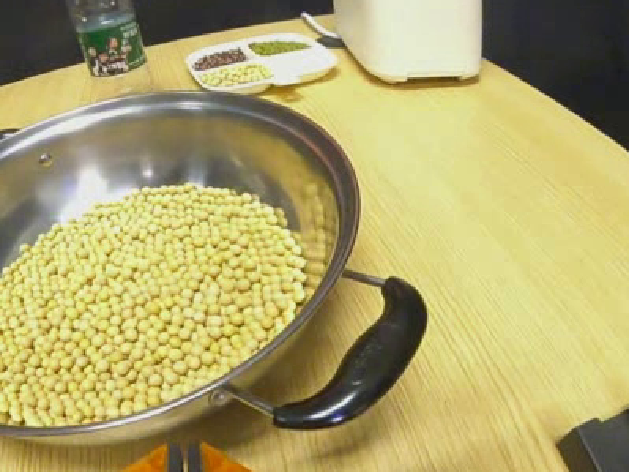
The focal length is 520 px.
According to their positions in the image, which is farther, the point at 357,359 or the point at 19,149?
the point at 19,149

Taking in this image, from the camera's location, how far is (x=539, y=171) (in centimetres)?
34.1

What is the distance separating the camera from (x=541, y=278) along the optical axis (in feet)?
0.861

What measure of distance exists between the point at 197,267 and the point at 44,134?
0.150m

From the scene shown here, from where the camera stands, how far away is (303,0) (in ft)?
2.408

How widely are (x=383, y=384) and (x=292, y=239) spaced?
133mm

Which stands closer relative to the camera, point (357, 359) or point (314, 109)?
point (357, 359)

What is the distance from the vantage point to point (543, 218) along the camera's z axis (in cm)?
30.1

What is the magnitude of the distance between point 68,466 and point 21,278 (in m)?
0.141

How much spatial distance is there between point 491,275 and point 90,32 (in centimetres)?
38.1

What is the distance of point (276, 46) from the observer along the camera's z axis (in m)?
0.550

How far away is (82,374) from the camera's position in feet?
0.695

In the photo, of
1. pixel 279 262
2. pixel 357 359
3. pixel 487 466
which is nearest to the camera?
pixel 357 359

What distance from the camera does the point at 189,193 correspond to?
313 mm

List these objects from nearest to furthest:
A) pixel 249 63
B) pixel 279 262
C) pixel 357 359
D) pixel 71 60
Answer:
1. pixel 357 359
2. pixel 279 262
3. pixel 249 63
4. pixel 71 60

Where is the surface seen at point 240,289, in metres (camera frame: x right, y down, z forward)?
(-0.037, 0.031, 0.251)

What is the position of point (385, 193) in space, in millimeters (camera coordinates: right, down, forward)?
(48, -31, 330)

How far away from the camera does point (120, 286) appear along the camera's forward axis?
0.254m

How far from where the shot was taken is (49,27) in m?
0.626

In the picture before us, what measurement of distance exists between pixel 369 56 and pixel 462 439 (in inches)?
15.22

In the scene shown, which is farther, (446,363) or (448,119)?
(448,119)

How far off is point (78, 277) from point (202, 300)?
0.078 meters

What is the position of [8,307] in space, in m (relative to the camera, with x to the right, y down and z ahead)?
(-0.172, 0.047, 0.246)
